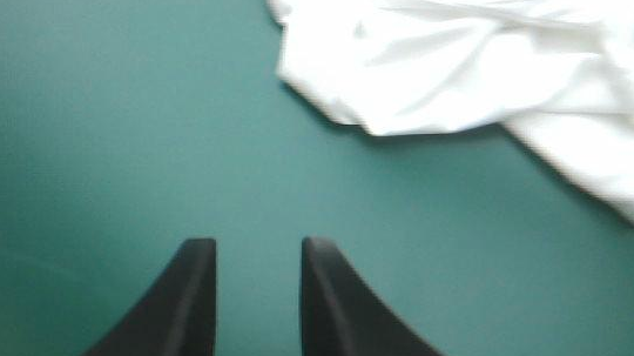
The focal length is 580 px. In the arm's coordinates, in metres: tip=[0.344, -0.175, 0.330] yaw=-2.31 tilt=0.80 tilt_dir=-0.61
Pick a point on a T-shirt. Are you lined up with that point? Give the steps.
T-shirt: pixel (449, 60)
Spot straight below the gripper: (318, 351)
Gap right in the picture ≈ 0.102 m
Gap up in the picture ≈ 0.184 m
Picture right, in the arm's axes = (cos(yaw), sin(yaw)) = (cos(-2.31), sin(-2.31)) = (-0.674, -0.739)
Picture up, in the arm's axes = (-sin(yaw), cos(yaw)) = (0.739, -0.674)
Move = gap right × picture right + gap up × picture up = 0.102 × (-0.674, -0.739) + 0.184 × (0.739, -0.674) = (0.067, -0.199) m
Goal = tip + move = (0.344, -0.175) + (0.067, -0.199) = (0.411, -0.374) m
Distance to move = √(0.067² + (-0.199)²) = 0.210 m
Lined up (within 0.02 m)? 0.210 ≥ 0.02, so no
